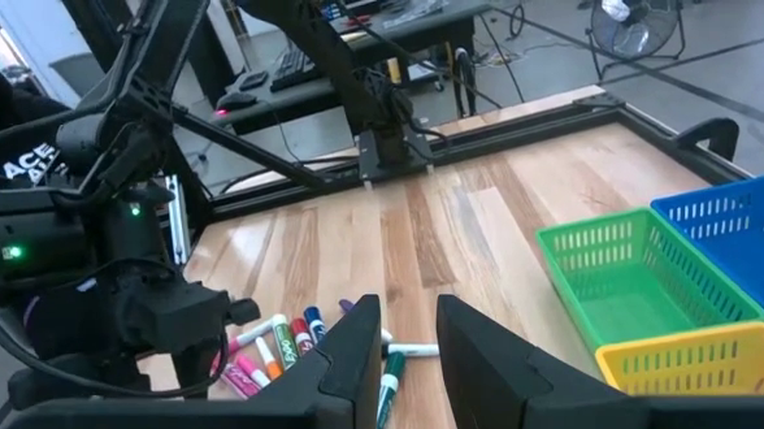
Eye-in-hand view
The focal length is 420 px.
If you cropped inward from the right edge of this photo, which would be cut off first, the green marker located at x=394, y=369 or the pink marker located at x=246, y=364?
the green marker
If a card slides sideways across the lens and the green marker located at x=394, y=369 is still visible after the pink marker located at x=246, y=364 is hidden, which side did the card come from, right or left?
left
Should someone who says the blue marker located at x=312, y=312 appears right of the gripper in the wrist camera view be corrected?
yes
